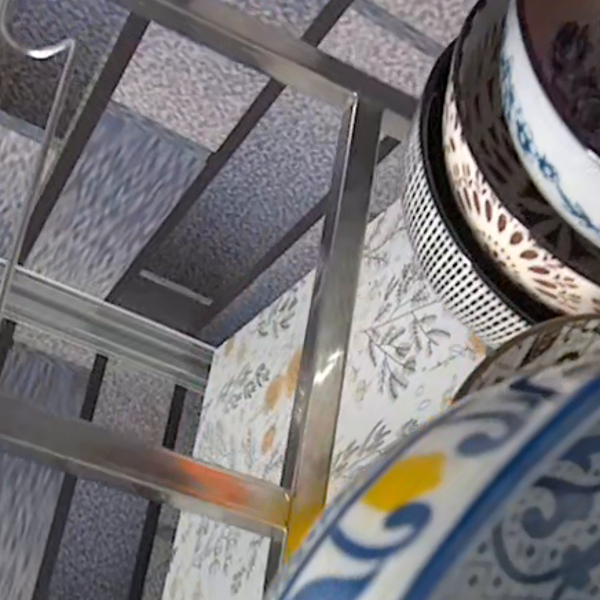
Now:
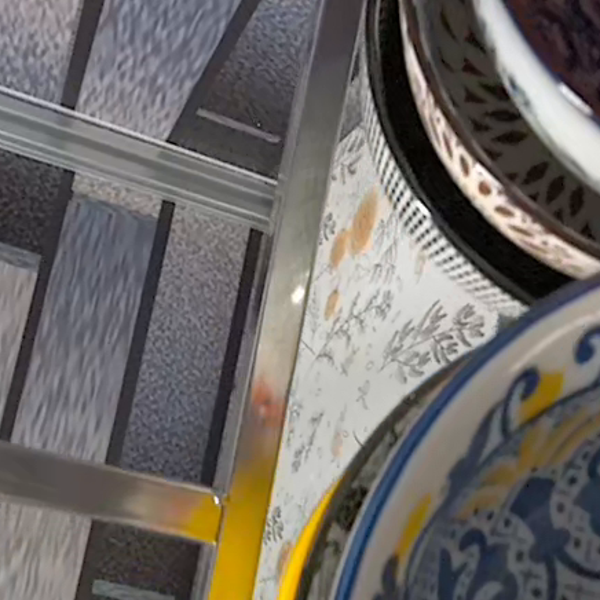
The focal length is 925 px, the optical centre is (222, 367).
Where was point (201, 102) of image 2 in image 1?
[145, 264]
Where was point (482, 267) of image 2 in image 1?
[503, 300]
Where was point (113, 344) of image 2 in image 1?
[44, 486]
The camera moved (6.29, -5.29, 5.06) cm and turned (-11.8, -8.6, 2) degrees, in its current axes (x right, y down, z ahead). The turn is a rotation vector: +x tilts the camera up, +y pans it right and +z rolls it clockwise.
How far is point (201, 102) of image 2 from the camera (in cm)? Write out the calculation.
Same point in image 1: (145, 264)
Lens distortion: small, but non-square pixels can throw off triangulation
Depth by eye ≈ 71.8 cm
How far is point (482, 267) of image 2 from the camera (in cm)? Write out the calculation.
Same point in image 1: (503, 300)
Lens distortion: small, but non-square pixels can throw off triangulation
Depth by eye ≈ 18.6 cm
